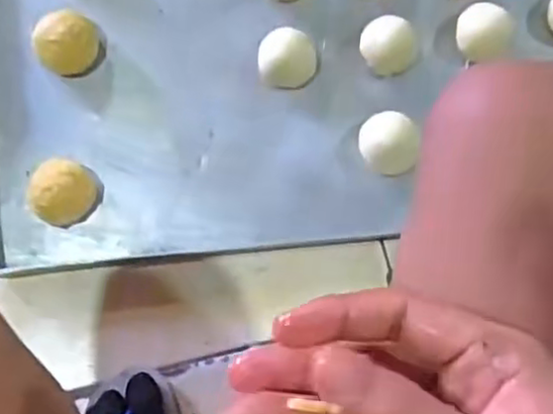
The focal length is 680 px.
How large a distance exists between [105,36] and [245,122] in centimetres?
17.5

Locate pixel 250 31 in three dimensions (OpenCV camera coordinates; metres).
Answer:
(-0.028, -0.185, 0.730)

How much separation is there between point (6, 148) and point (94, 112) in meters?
0.095

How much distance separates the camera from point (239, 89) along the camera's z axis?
71.5cm

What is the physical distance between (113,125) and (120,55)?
7.5cm

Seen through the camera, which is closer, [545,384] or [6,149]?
[545,384]

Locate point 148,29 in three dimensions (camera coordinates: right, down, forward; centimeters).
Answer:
(-13.5, -18.7, 73.2)

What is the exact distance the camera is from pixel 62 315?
672 mm

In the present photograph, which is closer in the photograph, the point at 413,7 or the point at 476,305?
the point at 476,305

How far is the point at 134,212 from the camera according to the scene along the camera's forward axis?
27.23 inches

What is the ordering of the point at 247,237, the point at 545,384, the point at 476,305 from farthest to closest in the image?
the point at 247,237 > the point at 476,305 > the point at 545,384

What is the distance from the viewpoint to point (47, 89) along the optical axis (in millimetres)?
717

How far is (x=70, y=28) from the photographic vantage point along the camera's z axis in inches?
27.63

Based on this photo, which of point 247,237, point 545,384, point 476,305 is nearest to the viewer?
point 545,384

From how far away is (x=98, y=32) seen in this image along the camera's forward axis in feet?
2.366

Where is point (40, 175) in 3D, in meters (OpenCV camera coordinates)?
(-0.227, -0.029, 0.657)

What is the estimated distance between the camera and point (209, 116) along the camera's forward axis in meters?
0.712

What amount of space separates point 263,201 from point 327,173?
7.1cm

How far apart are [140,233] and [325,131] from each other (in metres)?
0.217

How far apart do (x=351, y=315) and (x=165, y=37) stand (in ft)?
1.877

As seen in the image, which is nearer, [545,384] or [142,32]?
[545,384]

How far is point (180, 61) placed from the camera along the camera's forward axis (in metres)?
0.723

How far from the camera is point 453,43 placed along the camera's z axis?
738 mm
